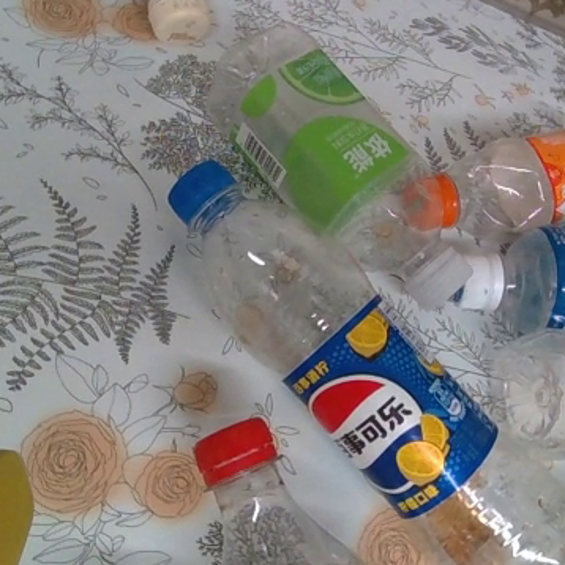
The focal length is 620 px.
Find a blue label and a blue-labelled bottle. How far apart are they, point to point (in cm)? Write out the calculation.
Blue label: at (389, 404), depth ≈ 24.1 cm
Blue-labelled bottle: at (497, 526), depth ≈ 23.6 cm
Offset in the image plane ≈ 6.2 cm
Depth offset = 24.1 - 23.6 = 0.5 cm
Total distance = sqrt(offset in the image plane^2 + depth offset^2) = sqrt(6.2^2 + 0.5^2) = 6.2 cm
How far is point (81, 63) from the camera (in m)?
0.324
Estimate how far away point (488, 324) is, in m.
0.345
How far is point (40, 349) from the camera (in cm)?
25.8
